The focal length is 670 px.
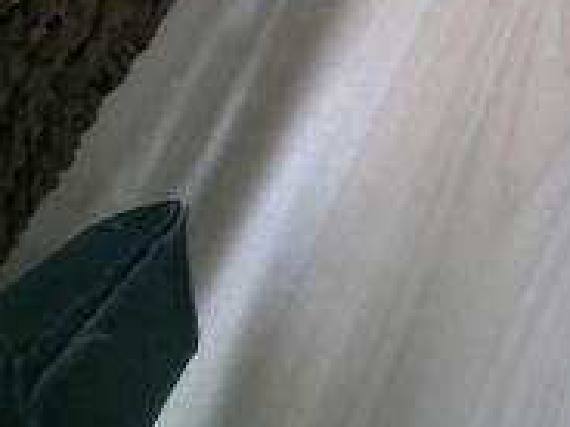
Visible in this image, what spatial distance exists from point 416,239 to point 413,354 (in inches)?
0.96

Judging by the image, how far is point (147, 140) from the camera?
15.1cm

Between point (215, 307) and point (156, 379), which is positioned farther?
point (215, 307)

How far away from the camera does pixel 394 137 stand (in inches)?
5.92

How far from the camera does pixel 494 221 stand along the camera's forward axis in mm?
146

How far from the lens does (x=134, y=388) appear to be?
8.1 centimetres

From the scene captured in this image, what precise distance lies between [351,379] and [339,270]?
2.2 centimetres

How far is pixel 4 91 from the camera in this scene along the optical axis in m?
0.119

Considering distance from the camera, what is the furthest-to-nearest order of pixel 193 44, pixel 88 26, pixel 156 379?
pixel 193 44 > pixel 88 26 > pixel 156 379

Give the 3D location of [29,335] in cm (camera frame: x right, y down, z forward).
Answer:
(-2.2, 1.1, 6.7)

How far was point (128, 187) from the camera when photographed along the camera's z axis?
0.149 metres

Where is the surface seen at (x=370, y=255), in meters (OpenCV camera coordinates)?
(0.019, 0.009, 0.145)

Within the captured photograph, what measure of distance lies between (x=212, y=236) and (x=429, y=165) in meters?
0.049

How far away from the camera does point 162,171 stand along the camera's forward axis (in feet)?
0.491

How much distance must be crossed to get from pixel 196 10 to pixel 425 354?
3.62 inches

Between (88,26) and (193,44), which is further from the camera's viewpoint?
(193,44)

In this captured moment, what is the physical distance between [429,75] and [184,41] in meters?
0.056

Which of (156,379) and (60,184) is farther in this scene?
(60,184)

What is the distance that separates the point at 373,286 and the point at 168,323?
0.064 m

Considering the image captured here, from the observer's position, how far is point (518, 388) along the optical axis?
13.8 centimetres

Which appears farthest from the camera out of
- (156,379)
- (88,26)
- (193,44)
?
(193,44)

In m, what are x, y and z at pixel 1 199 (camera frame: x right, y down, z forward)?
(-0.048, -0.003, 0.130)

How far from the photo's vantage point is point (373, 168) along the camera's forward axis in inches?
5.86
